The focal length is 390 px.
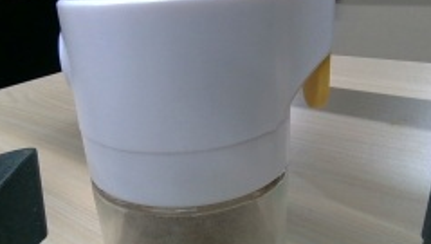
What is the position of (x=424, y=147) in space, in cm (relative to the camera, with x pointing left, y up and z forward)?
(-19.3, -2.4, 37.1)

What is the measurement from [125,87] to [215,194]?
4.0 cm

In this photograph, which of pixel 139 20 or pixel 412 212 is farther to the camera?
pixel 412 212

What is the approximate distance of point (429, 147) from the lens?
0.369 m

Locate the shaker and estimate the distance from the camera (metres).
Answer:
(193, 169), 0.110 metres

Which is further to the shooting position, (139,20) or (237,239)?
(237,239)

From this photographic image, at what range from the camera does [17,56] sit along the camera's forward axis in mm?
1233

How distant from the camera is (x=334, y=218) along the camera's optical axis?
0.910 feet

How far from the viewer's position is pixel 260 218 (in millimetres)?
127

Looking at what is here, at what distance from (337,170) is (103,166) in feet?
0.854

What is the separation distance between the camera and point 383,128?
16.12 inches

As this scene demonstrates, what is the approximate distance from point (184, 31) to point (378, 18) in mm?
1736

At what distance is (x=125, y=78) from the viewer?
99 mm

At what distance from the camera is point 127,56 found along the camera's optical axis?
0.096m

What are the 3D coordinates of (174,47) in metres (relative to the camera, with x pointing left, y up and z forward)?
(0.010, 0.018, 0.094)

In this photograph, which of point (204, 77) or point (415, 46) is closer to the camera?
point (204, 77)

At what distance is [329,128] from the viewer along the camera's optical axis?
41.6 centimetres

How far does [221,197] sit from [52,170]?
299 mm
